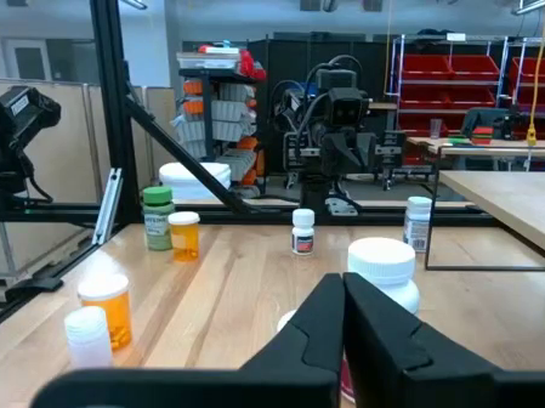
Q: lateral offset of the cap seen at x=381, y=259 from the end effector's fingertips. Answer in inches. Tell me briefly.
Around 1.8 in to the right.

Advance the TCP 15 in along its approach direction: would it remain short of the cap seen at x=381, y=259?
No

